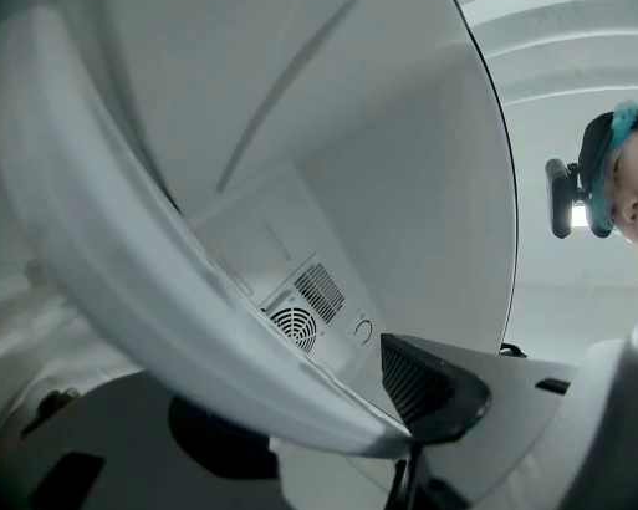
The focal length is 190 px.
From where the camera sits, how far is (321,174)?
198 mm

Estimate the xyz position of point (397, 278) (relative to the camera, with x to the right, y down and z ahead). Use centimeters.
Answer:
(10.3, 3.1, 23.5)

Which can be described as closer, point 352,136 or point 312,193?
point 352,136

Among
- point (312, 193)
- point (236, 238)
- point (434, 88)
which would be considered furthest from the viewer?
point (312, 193)

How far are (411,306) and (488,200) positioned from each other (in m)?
0.195

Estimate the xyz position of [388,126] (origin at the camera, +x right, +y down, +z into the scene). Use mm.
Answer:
(50, -94, 114)

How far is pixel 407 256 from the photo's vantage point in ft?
0.647

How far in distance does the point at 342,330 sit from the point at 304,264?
5.09 inches

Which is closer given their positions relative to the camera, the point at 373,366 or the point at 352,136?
the point at 352,136

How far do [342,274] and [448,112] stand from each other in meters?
0.229

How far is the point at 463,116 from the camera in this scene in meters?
0.079

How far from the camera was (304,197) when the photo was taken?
23.2 cm

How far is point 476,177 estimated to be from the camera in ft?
0.321

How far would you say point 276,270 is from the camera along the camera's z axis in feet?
0.717

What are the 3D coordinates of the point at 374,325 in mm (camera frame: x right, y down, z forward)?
(102, 131, 328)

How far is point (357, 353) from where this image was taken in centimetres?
31.0

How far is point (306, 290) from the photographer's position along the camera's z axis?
24.3cm

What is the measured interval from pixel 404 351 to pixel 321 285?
0.188 m

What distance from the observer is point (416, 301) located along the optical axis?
24.1 centimetres

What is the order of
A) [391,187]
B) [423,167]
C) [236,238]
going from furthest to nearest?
[236,238] → [391,187] → [423,167]

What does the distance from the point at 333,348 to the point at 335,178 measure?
246mm

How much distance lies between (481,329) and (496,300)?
0.066 metres

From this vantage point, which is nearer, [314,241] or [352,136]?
[352,136]
